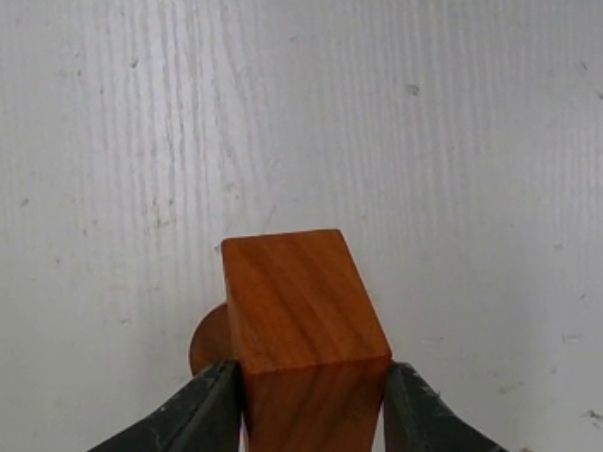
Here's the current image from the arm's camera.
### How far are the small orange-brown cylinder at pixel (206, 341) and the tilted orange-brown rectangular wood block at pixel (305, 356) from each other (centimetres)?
Straight line: 3.8 cm.

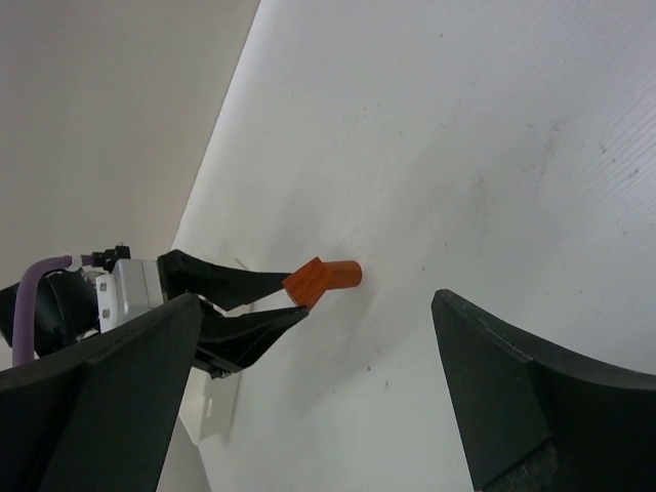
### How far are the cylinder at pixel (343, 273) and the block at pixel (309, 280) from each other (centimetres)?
Straight line: 4.6 cm.

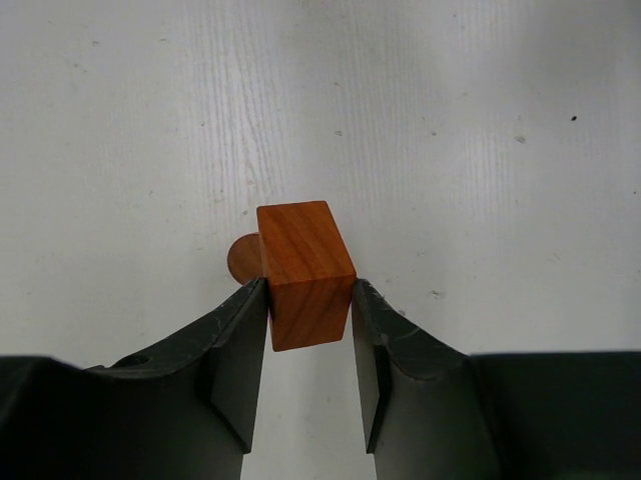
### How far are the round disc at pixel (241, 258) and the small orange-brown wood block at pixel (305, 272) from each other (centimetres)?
Straight line: 8.0 cm.

